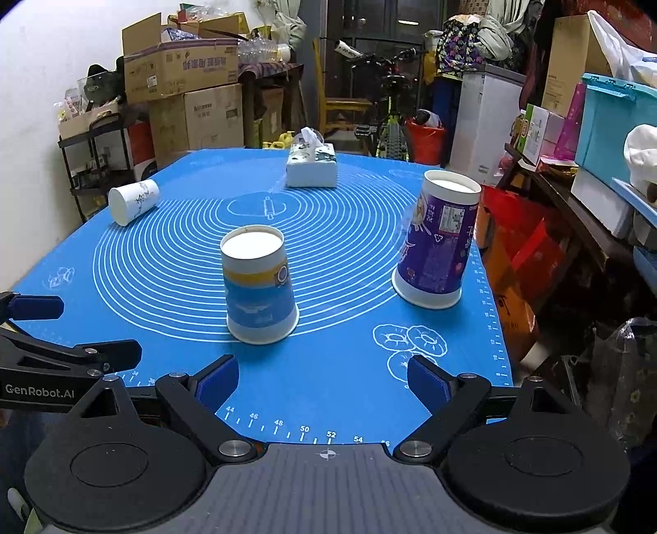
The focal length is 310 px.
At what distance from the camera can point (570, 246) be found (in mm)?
584

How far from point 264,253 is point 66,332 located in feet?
0.873

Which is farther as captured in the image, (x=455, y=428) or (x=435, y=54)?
(x=435, y=54)

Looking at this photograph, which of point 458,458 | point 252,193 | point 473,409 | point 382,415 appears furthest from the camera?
point 252,193

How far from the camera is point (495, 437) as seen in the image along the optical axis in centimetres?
5.4

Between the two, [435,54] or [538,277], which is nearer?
[538,277]

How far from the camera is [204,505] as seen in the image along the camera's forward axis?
39 mm

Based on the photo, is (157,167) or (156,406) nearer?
(156,406)

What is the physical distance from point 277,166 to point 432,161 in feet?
6.052

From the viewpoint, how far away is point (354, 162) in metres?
0.663

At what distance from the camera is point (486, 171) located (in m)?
1.373

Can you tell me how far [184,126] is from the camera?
3.326 ft

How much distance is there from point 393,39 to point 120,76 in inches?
104.75

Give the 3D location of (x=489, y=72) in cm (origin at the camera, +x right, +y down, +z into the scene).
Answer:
(77.4, -103.8, 104.8)

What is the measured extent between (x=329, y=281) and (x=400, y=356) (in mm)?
119

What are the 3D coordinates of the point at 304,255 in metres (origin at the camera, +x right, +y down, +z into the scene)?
(-0.029, -0.040, 0.372)

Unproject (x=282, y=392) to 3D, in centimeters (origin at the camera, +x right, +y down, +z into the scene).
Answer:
(-3.6, 8.1, 23.0)

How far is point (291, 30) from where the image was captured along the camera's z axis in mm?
1463

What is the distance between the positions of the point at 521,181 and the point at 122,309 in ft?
4.893

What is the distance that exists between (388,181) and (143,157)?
3.870ft

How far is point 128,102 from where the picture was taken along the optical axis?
906mm

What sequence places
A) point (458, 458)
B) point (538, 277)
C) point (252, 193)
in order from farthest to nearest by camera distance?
point (538, 277), point (252, 193), point (458, 458)

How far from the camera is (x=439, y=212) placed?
0.828 feet
